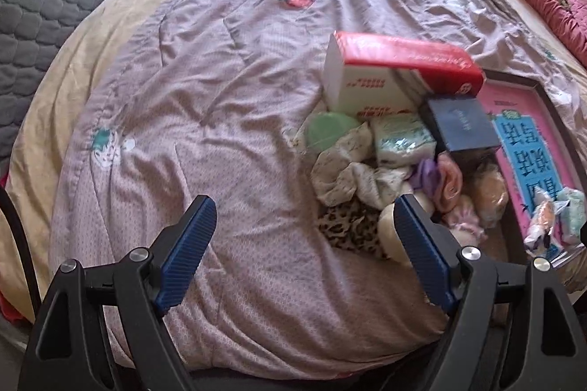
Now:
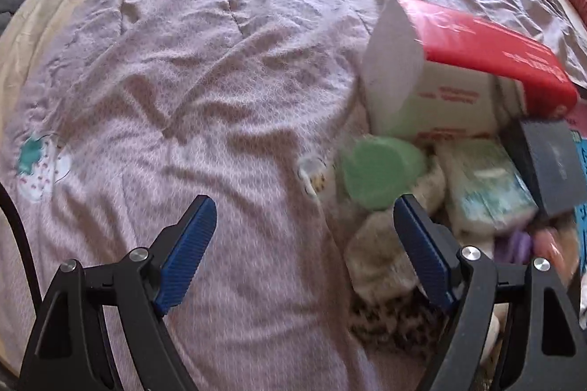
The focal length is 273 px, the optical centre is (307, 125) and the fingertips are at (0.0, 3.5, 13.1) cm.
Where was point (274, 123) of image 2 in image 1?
[268, 113]
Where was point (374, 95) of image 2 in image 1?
[328, 94]
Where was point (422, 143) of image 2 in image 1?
[361, 118]
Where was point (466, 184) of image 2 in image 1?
[384, 135]
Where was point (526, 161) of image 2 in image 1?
[433, 122]
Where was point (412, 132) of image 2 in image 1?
[354, 111]
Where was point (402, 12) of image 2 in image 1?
[335, 42]
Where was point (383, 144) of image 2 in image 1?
[330, 115]
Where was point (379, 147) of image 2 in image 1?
[327, 117]
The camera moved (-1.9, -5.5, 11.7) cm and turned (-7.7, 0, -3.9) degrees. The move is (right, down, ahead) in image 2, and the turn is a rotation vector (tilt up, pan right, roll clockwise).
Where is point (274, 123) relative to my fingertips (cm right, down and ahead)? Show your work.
Same point in image 1: (268, 113)
Lens distortion: small
With the camera's turn undone = (268, 113) rotated by (7.7, 0, 3.9) degrees = (270, 73)
Disparity in y = 73 - 123 = -50 px
Pixels from centre = 73 - 125 = -52 px
Depth = (focal length · move down - pixels from centre · move ahead) / disparity = (273 · (-5.5) - (-52) · 11.7) / (-50) = (-1501.5 - (-608.4)) / (-50) = -893.1 / (-50) = 17.9 cm
Right of the camera = (x - centre x) · depth / focal length = (274 - 307) · 17.9 / 273 = -2.2 cm
Down from the camera = (y - centre y) · depth / focal length = (123 - 125) · 17.9 / 273 = -0.1 cm
Offset = (right, down, depth) - fingertips = (-2.2, -0.1, 17.9) - (0.0, 3.5, 13.1) = (-2.2, -3.6, 4.8) cm
Between the fingers? no
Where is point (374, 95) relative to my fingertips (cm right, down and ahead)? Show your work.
Same point in image 1: (328, 94)
Lens distortion: small
With the camera's turn undone = (328, 94) rotated by (7.7, 0, 3.9) degrees = (332, 58)
Disparity in x = 332 - 374 = -42 px
Pixels from centre = 332 - 307 = 25 px
Depth = (focal length · move right - pixels from centre · move ahead) / disparity = (273 · (-1.9) - 25 · 11.7) / (-42) = (-518.7 - 292.5) / (-42) = -811.2 / (-42) = 19.3 cm
Right of the camera ≈ 4.9 cm
Down from the camera ≈ -2.2 cm
Offset = (right, down, depth) - fingertips = (4.9, -2.2, 19.3) - (0.0, 3.5, 13.1) = (4.9, -5.7, 6.2) cm
Between the fingers? no
